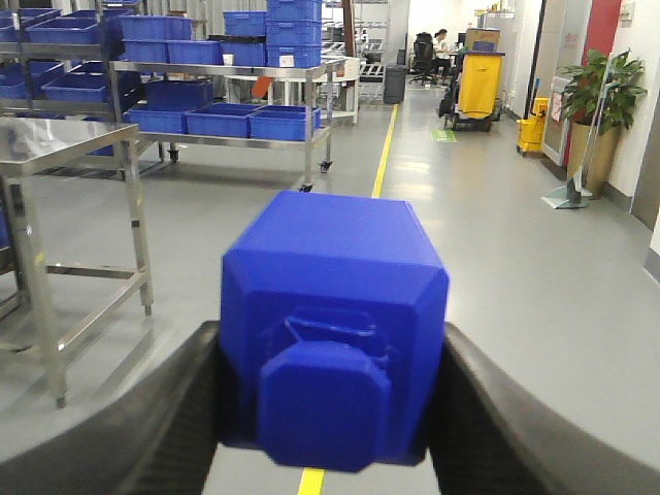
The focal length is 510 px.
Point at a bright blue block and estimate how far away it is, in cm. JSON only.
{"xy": [335, 281], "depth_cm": 10.3}
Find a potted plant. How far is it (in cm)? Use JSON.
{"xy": [611, 124], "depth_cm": 348.3}
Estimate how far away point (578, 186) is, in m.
3.542
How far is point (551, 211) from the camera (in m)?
3.483
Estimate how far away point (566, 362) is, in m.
1.879
